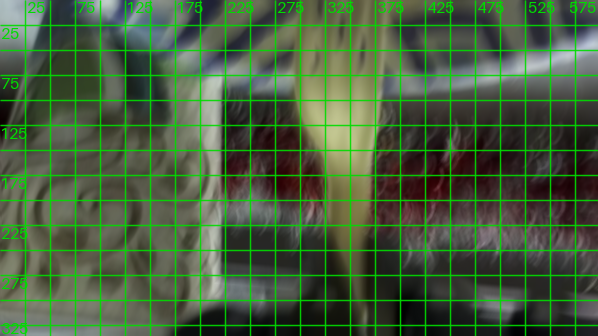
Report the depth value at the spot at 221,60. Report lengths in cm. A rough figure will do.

18

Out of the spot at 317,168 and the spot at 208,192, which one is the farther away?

spot at 317,168

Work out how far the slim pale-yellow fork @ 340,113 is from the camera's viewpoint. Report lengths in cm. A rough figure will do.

17

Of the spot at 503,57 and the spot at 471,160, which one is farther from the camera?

spot at 471,160

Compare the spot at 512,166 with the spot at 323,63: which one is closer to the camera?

spot at 323,63

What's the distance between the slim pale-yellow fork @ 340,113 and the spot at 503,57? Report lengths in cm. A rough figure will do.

5

